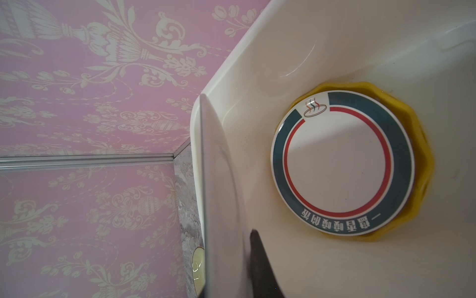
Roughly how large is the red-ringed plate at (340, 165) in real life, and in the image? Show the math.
Physical size: about 17.8 cm
Opposite edges: (342, 90), (342, 235)
Size in pixels = 235 - 90 = 145 px
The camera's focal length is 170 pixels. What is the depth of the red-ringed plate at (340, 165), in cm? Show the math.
Distance = focal length * physical size / size in pixels = 170 * 17.8 / 145 = 20.9 cm
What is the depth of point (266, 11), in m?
0.140
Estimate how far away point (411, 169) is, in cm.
16.8
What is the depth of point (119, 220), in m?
0.693
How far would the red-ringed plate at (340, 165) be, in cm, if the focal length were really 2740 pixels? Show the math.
Distance = focal length * physical size / size in pixels = 2740 * 17.8 / 145 = 336.4 cm
